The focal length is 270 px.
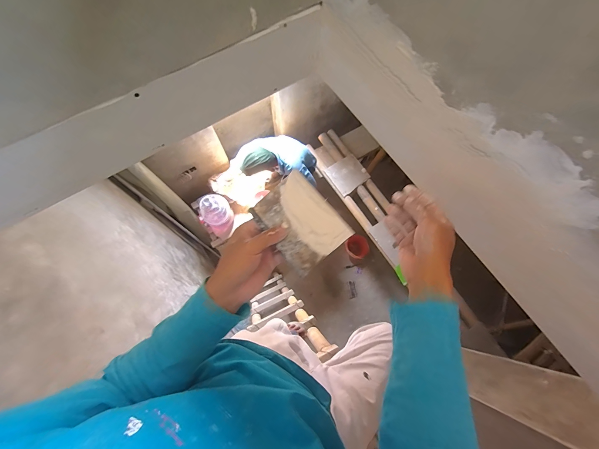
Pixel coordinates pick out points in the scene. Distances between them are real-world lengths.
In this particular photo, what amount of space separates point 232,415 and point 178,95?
0.506 meters

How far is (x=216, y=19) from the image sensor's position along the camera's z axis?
1.400ft

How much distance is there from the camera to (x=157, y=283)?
1.580 meters

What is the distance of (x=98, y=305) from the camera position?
1001mm

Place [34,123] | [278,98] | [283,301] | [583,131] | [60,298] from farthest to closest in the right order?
1. [278,98]
2. [283,301]
3. [60,298]
4. [34,123]
5. [583,131]

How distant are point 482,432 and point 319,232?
1490mm

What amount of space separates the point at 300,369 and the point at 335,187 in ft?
7.636

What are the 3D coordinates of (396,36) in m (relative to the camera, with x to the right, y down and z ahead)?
(0.143, -0.277, 0.394)

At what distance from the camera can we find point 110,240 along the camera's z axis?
140.4cm

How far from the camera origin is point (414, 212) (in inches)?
14.61

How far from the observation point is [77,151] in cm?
47.9

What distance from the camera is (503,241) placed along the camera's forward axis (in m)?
0.478

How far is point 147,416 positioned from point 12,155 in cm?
46.6

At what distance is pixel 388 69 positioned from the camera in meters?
0.435

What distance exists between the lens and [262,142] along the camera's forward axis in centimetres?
218.8

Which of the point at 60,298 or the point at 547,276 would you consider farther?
the point at 60,298

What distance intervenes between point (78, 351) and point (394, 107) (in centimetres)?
105.8

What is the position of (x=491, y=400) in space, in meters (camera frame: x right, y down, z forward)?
(0.678, 0.623, 0.947)

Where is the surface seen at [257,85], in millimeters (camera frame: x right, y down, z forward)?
(-90, -301, 579)

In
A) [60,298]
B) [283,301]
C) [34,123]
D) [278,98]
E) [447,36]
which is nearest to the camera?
[447,36]

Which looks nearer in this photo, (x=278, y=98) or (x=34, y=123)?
(x=34, y=123)

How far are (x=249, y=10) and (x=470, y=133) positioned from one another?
384 mm

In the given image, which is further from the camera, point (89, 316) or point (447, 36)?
point (89, 316)
